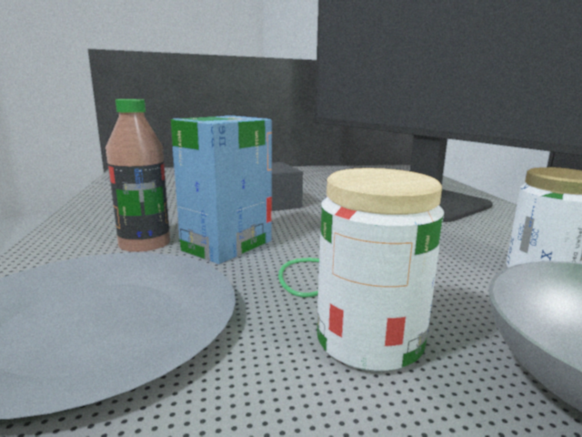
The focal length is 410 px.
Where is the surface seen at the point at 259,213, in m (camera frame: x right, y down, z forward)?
(-0.038, -0.006, 0.501)

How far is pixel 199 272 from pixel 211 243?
5.7 cm

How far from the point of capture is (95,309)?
361 mm

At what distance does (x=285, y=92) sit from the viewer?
97.4 centimetres

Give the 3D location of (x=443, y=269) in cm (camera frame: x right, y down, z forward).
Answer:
(17.2, 5.8, 45.2)

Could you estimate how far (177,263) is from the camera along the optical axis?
16.86 inches

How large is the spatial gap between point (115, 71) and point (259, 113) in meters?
0.320

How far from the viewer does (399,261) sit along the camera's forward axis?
256 millimetres

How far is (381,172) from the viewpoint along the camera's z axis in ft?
0.996

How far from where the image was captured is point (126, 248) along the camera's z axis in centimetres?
49.5

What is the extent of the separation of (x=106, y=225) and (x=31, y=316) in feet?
0.812

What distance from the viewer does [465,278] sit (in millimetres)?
432

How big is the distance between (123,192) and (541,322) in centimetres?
43.8

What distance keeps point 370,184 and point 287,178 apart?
394 millimetres

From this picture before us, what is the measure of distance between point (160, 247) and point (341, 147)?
25.33 inches

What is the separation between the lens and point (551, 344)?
1.012ft

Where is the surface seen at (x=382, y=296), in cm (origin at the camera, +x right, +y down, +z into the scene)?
(6.0, 5.1, 26.3)

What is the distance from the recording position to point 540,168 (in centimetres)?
42.8
